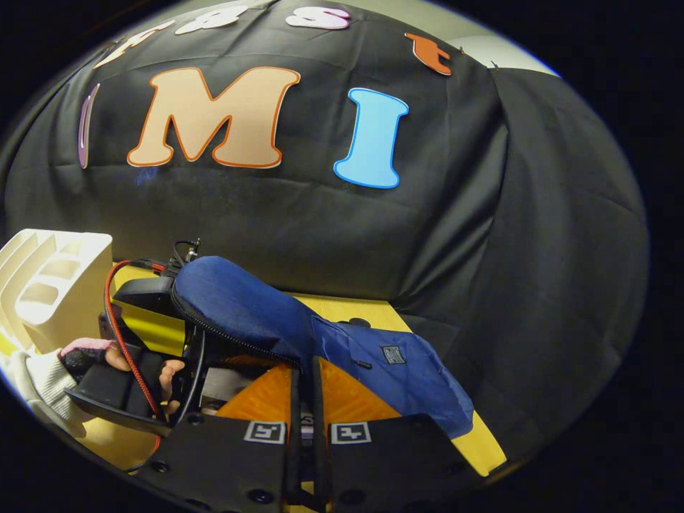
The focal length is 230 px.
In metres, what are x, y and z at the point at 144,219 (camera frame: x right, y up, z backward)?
(-0.467, 0.107, -0.392)

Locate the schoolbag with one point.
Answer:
(254,313)

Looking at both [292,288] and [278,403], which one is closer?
[278,403]

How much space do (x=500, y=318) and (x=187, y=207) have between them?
3.238 feet

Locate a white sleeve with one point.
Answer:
[43, 381]

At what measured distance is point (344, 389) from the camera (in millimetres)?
97

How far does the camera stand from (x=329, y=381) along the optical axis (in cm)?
10.4

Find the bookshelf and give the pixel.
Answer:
(49, 284)

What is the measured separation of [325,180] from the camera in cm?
49.0

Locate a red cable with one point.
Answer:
(117, 333)

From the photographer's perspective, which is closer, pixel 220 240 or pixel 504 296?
pixel 220 240

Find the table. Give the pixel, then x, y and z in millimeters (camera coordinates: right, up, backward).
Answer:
(382, 311), at (114, -171, -611)

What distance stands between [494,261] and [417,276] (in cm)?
30.2

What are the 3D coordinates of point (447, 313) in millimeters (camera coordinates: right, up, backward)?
(384, -226, -735)

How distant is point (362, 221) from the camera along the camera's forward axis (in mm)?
552

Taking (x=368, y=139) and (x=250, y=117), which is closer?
(x=250, y=117)

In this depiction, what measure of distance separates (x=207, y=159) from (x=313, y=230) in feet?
1.005

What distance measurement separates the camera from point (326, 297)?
62.4 centimetres

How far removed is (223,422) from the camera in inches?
2.10

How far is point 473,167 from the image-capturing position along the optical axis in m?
0.575

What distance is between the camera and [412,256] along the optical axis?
24.85 inches

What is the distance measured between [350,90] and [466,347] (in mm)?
985
